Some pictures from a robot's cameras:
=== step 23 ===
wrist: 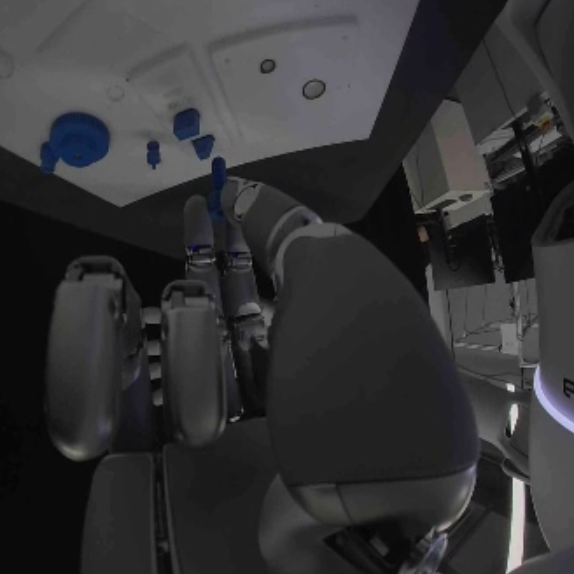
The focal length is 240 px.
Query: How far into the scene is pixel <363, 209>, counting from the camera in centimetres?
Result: I'd say 59.8 cm.
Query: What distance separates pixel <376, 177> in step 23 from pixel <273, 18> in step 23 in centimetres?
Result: Looks like 35.9 cm.
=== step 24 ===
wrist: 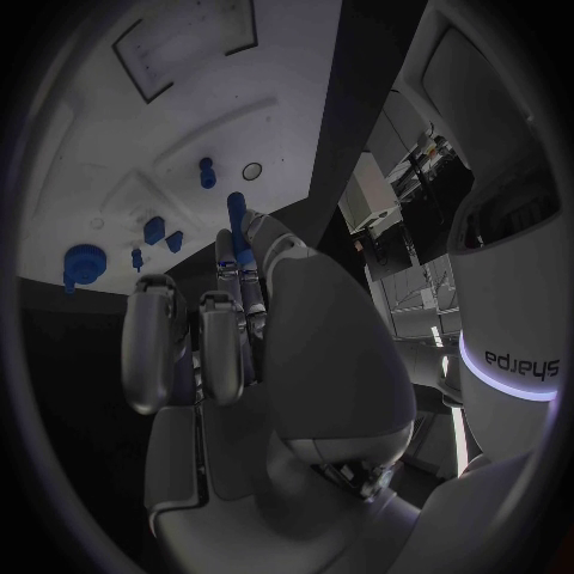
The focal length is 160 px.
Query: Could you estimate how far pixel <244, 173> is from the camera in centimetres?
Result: I'd say 15.3 cm.
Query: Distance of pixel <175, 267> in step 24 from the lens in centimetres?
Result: Pixel <175, 267> in step 24 sits about 26.5 cm away.
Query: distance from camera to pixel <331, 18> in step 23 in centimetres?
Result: About 12.6 cm from the camera.
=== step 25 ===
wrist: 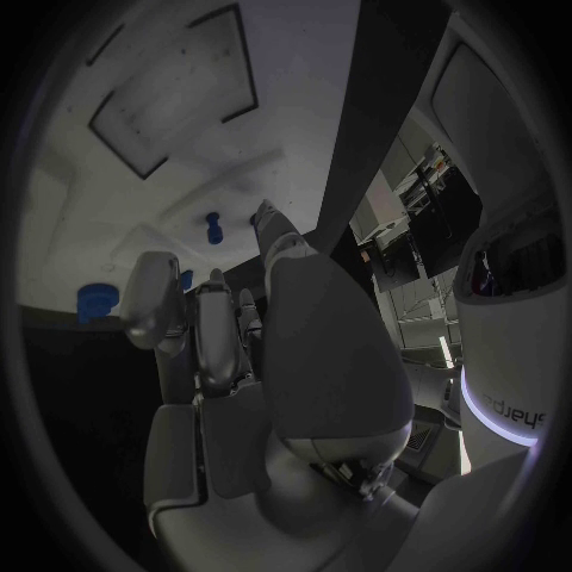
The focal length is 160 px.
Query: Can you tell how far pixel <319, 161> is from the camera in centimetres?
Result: It's roughly 13.5 cm from the lens.
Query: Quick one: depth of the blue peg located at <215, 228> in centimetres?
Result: Maybe 12.6 cm.
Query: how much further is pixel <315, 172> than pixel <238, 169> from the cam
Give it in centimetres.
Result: Something like 4.1 cm.
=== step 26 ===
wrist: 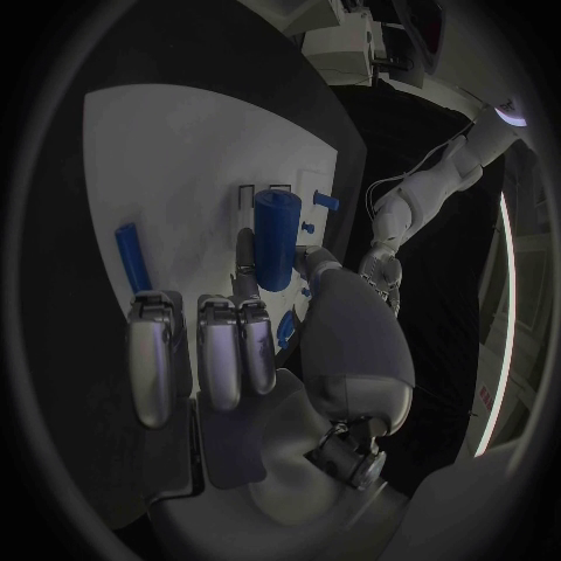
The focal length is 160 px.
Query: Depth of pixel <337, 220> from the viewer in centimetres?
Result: Looks like 42.9 cm.
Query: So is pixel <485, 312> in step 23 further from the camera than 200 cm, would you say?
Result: Yes
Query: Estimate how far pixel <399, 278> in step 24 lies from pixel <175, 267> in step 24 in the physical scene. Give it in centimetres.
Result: Just about 441.3 cm.
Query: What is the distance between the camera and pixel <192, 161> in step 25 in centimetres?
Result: It's roughly 8.4 cm from the lens.
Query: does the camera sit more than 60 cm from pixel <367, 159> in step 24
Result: Yes
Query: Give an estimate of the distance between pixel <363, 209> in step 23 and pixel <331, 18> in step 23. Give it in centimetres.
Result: Approximately 50.2 cm.
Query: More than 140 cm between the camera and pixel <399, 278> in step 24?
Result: Yes
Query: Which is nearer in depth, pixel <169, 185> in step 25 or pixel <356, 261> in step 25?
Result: That would be pixel <169, 185> in step 25.
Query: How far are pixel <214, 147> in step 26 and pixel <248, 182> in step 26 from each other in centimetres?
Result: It comes to 4.8 cm.
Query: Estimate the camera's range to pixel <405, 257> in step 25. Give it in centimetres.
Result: Its depth is about 130.6 cm.
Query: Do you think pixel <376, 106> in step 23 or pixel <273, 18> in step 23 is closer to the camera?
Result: The closer one is pixel <273, 18> in step 23.
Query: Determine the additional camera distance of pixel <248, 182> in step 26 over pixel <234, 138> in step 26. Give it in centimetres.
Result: About 3.0 cm further away.
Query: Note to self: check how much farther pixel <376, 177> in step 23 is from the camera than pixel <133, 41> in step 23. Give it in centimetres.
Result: About 32.2 cm.
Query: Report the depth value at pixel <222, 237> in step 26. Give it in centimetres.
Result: 15.0 cm from the camera.
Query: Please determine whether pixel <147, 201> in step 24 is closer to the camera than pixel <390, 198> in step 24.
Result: Yes
